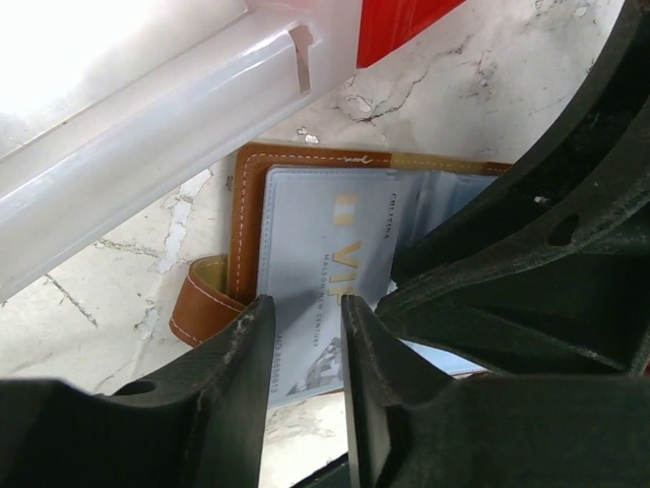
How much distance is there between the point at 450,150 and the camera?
177 millimetres

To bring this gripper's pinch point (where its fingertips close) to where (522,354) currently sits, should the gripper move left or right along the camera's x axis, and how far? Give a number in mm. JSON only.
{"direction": "right", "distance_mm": 69}

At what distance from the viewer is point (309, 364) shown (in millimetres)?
171

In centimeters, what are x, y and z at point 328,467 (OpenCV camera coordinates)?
(0.2, 11.1, 21.6)

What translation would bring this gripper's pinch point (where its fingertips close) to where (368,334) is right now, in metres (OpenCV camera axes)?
(0.015, 0.001, -0.046)

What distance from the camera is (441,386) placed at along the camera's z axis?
0.239ft

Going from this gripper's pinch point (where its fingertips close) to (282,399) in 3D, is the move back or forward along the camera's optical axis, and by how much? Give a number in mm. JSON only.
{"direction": "forward", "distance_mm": 22}

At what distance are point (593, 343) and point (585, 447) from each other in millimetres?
108

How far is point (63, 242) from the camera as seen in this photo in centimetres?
10.5

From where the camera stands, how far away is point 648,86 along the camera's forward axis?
114mm

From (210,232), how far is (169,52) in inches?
2.26

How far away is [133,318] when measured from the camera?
153mm

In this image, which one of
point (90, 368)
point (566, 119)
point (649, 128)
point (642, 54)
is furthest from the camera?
point (90, 368)

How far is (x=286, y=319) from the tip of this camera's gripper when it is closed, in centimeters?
1.5

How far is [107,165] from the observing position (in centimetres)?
9.6

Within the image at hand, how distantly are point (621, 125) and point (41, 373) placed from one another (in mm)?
196

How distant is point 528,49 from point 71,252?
0.177 metres

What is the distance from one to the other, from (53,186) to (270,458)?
157 millimetres

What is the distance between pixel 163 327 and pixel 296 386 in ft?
0.181

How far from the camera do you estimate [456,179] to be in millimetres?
174

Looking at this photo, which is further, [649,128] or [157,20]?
[157,20]

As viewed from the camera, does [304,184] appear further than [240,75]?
Yes

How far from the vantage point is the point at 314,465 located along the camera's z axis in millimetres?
211

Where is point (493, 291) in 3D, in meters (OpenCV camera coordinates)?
(0.051, 0.014, 0.133)

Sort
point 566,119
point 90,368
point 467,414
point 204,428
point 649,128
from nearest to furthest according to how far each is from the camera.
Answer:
point 467,414, point 204,428, point 649,128, point 566,119, point 90,368

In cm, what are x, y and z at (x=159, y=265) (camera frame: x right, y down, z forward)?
(-5.6, 0.7, 15.0)

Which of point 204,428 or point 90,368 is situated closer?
point 204,428
